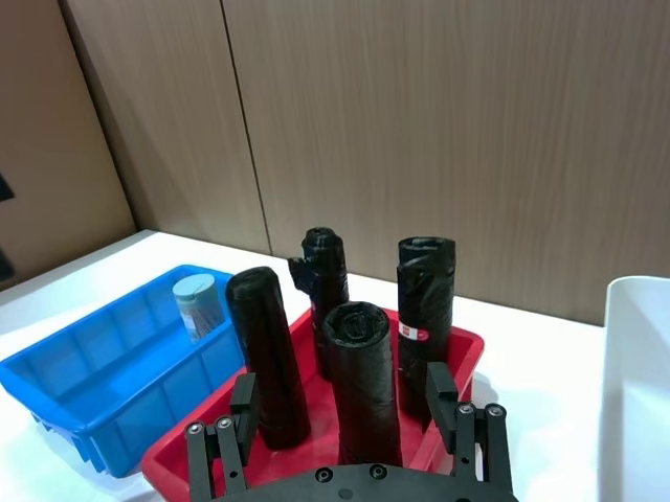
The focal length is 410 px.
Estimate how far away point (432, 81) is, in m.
0.455
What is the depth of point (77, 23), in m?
0.749
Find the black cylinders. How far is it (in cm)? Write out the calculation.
Pixel: (362, 383)
Edges: (333, 388), (393, 382)
Apparent size = sqrt((393 - 333)**2 + (388 - 382)**2) = 60 px
Physical size ~ 3.7 cm
Depth = focal length * physical size / apparent size = 410 * 3.7 / 60 = 25.3 cm
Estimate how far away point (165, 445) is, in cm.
29.9
